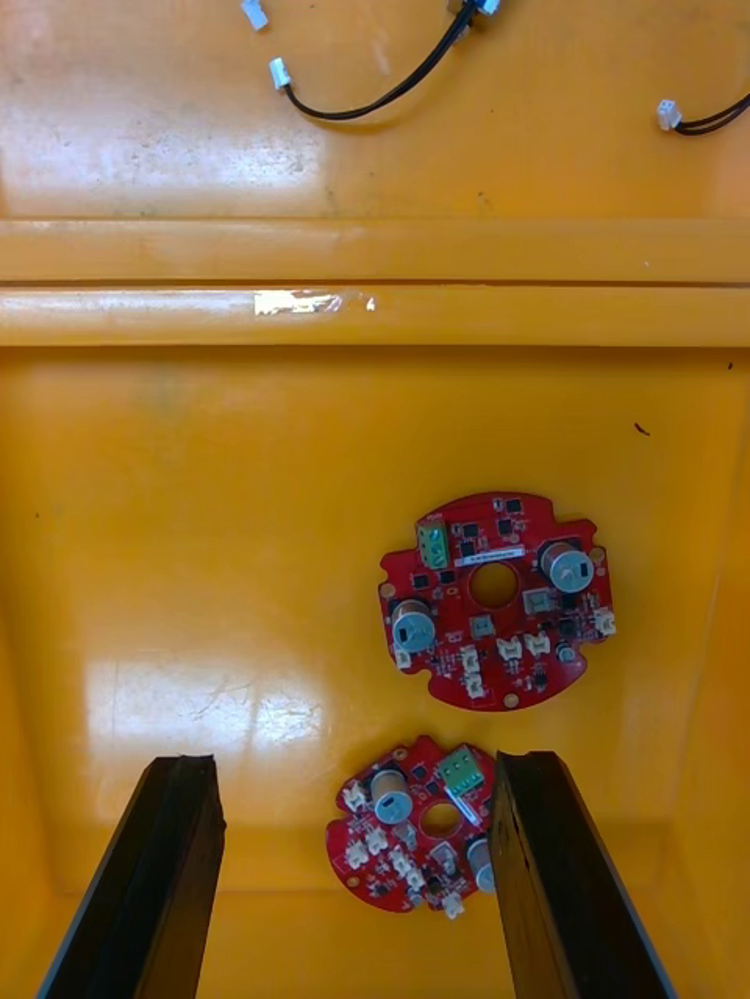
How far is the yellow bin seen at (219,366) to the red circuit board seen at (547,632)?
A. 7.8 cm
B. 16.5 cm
B.

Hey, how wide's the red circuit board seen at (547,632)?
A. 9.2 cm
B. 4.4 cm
A.

